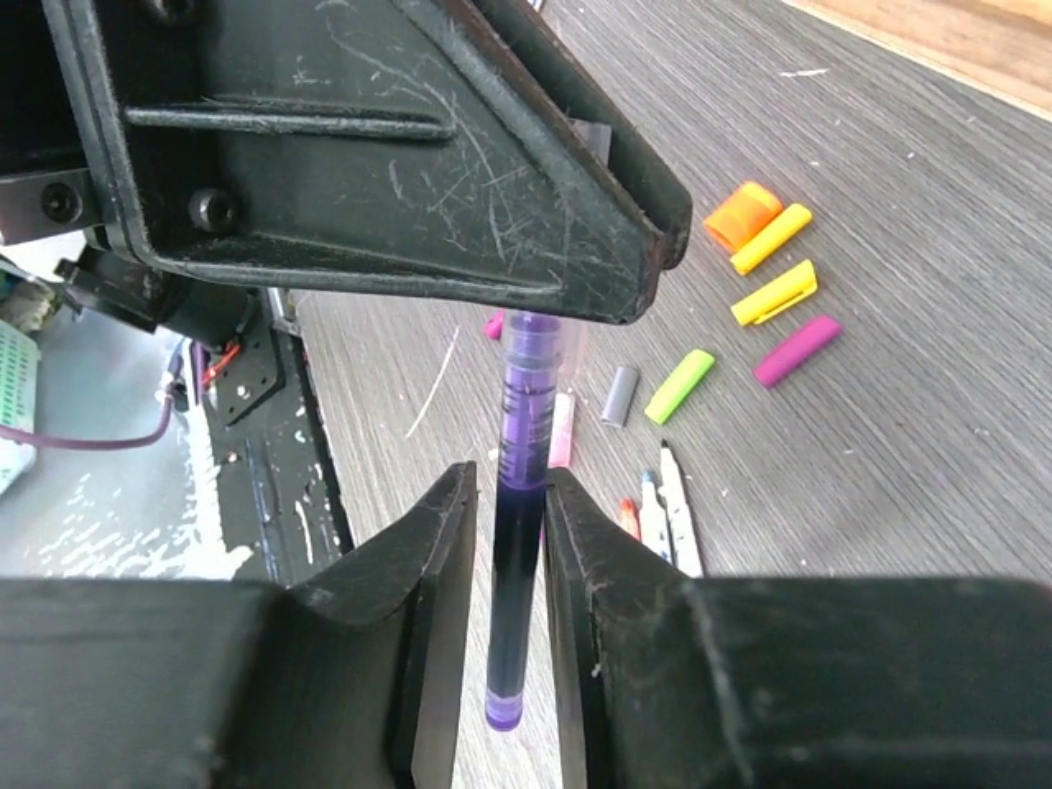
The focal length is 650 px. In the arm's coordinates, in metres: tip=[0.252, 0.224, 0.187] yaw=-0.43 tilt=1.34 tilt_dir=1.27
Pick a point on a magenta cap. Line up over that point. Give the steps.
Magenta cap: pixel (819, 329)
Going straight down, the gripper lands at: (707, 584)
Gap right in the image ≈ 0.068 m
Gap up in the image ≈ 0.104 m
Image right, in the arm's axes = (cos(yaw), sin(yaw)) = (cos(-0.43), sin(-0.43)) = (0.909, -0.417)
Image up, in the arm's axes = (-sin(yaw), cos(yaw)) = (0.417, 0.909)
Move = gap right * image right + gap up * image up = 0.068 * (0.909, -0.417) + 0.104 * (0.417, 0.909) = (0.105, 0.066) m
Target = tip + move = (0.252, 0.224) + (0.105, 0.066) = (0.357, 0.290) m
Length of the move = sqrt(0.105^2 + 0.066^2) = 0.124 m
Lined up before moving (within 0.02 m)? 0.124 >= 0.02, so no
